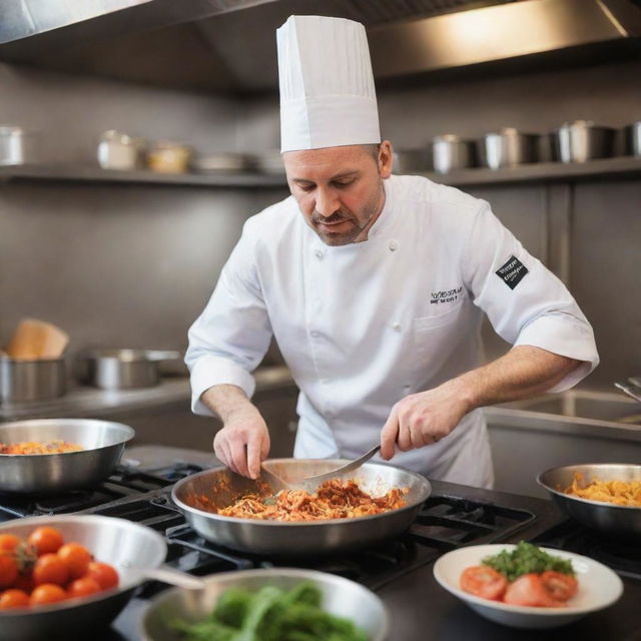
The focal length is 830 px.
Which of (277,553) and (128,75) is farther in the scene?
(128,75)

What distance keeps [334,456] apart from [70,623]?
1316 mm

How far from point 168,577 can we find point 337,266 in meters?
1.24

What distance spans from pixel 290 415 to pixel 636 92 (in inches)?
82.5

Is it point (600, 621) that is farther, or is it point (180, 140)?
point (180, 140)

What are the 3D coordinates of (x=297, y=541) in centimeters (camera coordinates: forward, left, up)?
(128, 3, -34)

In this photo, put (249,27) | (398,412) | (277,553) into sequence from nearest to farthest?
(277,553), (398,412), (249,27)

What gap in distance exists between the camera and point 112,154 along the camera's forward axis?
12.1 feet

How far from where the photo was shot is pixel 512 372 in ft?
5.94

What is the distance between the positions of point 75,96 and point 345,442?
93.2 inches

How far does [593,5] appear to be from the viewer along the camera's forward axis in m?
3.06

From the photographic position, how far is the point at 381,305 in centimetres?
216

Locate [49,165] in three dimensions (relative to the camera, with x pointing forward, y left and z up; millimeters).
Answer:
(3400, 1104, 630)

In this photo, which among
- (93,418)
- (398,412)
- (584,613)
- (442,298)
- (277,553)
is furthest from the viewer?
(93,418)

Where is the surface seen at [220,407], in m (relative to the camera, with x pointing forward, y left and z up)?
(2.00, 0.24, -0.21)

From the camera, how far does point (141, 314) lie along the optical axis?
413cm

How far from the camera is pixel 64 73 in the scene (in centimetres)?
376

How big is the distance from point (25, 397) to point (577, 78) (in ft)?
8.68

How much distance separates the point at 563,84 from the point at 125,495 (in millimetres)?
2699

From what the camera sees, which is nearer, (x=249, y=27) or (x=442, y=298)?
(x=442, y=298)

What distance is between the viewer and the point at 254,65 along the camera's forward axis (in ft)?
13.9

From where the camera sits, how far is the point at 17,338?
138 inches

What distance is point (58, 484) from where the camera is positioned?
173cm
